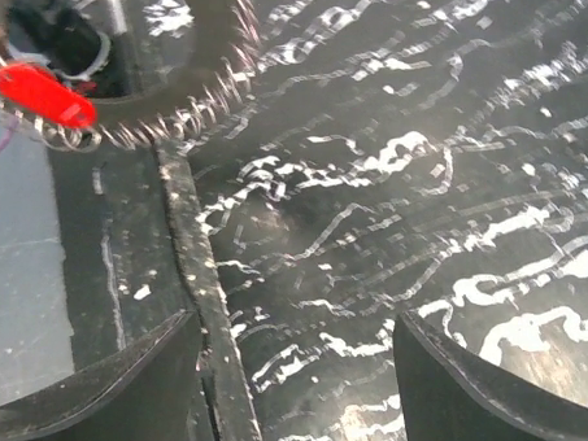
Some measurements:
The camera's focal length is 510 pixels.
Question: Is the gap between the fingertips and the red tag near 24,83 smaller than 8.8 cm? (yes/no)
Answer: No

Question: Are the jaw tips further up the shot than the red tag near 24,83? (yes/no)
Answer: No

